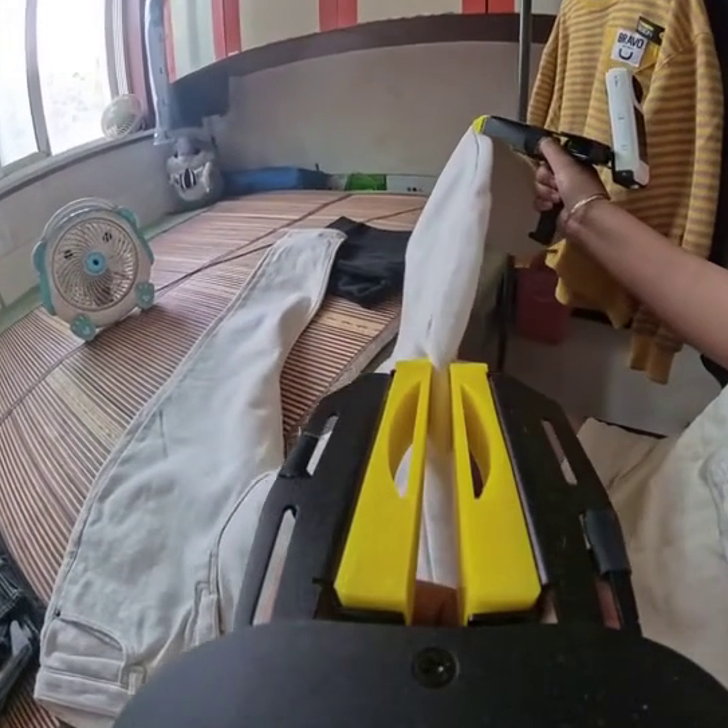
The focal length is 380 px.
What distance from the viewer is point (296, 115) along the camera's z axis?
73.44 inches

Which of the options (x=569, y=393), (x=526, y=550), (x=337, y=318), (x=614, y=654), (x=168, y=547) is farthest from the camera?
(x=569, y=393)

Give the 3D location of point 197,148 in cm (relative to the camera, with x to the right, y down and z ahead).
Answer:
(-101.3, -122.9, 192.4)

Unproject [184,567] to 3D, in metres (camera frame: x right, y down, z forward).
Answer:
(-0.223, 0.232, 0.389)

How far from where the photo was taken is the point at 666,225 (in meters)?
0.47

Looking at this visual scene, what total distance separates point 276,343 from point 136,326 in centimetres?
51.6

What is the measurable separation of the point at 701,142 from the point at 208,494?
34.34 inches

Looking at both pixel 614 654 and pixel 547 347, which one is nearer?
pixel 614 654

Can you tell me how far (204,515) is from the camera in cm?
44.9

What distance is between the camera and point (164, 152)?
189.9 centimetres

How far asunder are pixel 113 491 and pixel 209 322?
48.8 centimetres

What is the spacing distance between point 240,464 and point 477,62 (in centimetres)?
178.8

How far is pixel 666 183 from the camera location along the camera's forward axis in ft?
1.45

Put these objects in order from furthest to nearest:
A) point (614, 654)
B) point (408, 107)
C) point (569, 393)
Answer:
point (408, 107) > point (569, 393) > point (614, 654)

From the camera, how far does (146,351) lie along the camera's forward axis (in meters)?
0.81

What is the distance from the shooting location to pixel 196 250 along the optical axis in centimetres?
135.8

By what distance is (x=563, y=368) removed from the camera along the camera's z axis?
1.45 m

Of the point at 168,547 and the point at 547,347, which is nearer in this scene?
the point at 168,547

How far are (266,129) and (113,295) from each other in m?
1.58

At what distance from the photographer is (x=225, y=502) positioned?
1.518 ft

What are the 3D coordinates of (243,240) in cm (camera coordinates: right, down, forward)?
(-46.1, -45.4, 135.8)

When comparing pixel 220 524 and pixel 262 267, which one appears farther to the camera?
pixel 262 267

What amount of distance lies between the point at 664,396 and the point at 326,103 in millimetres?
2179
